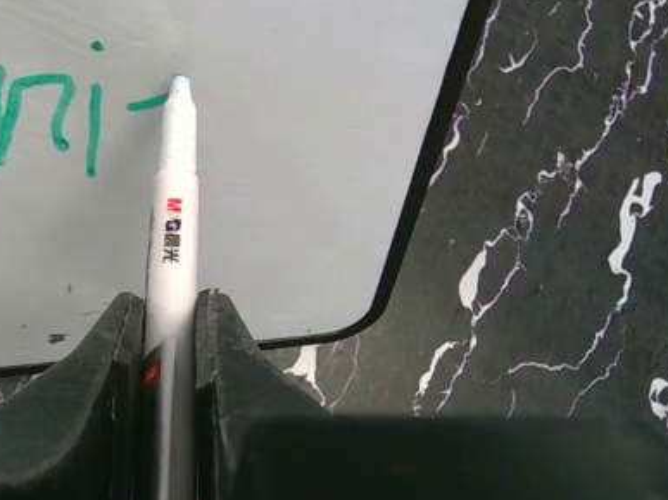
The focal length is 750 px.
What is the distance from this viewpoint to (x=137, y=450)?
0.12 meters

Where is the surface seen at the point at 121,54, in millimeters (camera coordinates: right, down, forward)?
(-50, -46, 168)

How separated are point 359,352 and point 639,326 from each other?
0.422ft

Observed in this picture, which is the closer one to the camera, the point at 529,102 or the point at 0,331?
the point at 0,331

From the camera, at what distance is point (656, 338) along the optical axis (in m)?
0.36

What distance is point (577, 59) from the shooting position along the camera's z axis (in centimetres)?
35.9

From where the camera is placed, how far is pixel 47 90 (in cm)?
17.0

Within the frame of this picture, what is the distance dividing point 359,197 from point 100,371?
0.455 ft

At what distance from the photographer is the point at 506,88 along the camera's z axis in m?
0.35

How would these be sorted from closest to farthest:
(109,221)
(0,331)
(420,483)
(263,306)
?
(420,483), (109,221), (0,331), (263,306)

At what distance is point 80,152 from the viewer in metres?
0.19

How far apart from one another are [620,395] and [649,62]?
15.3cm

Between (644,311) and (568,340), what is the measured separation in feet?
0.13

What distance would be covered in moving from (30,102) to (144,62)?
0.097 feet

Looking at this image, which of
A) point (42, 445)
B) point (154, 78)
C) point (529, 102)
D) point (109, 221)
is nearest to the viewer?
point (42, 445)

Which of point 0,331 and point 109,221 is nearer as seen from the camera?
point 109,221

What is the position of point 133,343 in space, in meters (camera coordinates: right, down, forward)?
(-0.034, 0.016, 0.124)

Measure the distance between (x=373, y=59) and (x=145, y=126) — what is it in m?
0.06

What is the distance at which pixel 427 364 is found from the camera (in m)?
0.32

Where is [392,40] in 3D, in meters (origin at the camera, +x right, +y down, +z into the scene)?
(0.014, -0.051, 0.186)

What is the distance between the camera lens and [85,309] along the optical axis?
238mm

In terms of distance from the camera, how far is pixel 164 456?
113 millimetres

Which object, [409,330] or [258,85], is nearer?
[258,85]
